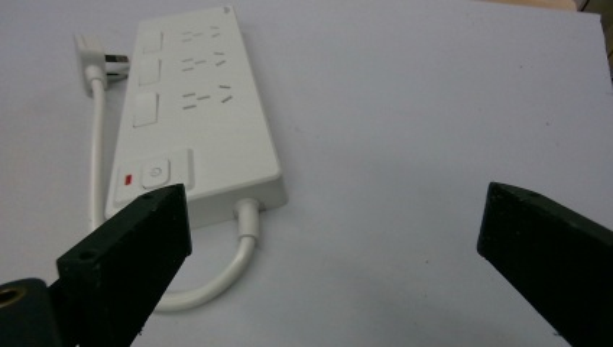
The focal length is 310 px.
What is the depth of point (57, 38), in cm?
31.7
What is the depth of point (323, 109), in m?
0.220
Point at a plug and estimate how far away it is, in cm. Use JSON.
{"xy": [93, 60], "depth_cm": 23.0}
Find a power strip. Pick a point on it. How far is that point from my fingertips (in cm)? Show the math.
Where the fingertips would meet: pixel (330, 197), depth ≈ 11.2 cm
Power strip: pixel (194, 140), depth ≈ 17.1 cm
Forward = object depth - fingertip depth = 17.1 - 11.2 = 5.9 cm
Right of the fingertips ≈ -6.9 cm
Down from the fingertips ≈ -2.6 cm
Distance = sqrt(forward^2 + right^2 + down^2) = sqrt(5.9^2 + (-6.9)^2 + (-2.6)^2) = 9.4 cm
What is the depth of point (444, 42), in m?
0.266
